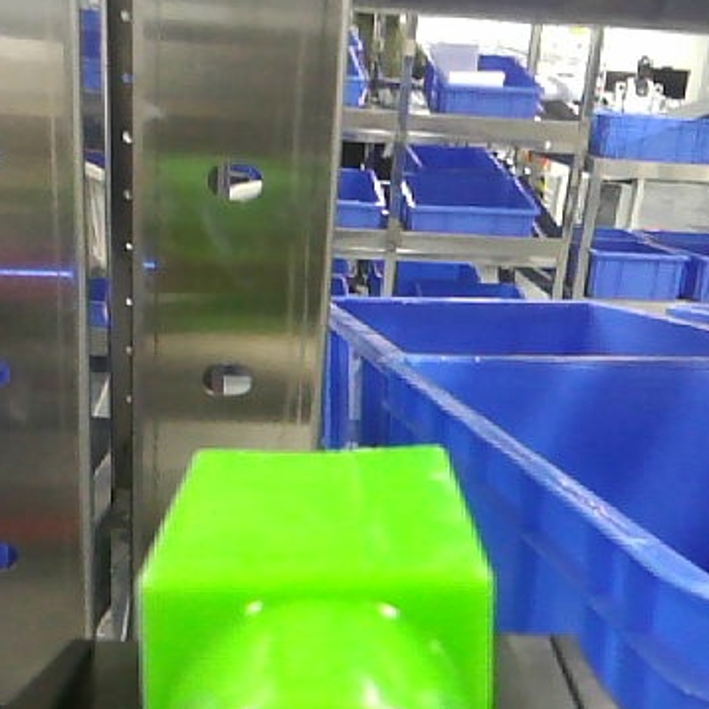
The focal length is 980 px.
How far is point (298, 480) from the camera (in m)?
0.110
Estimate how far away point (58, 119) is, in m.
0.217
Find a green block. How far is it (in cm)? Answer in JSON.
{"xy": [315, 601], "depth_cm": 9.0}
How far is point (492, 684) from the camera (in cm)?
10.0
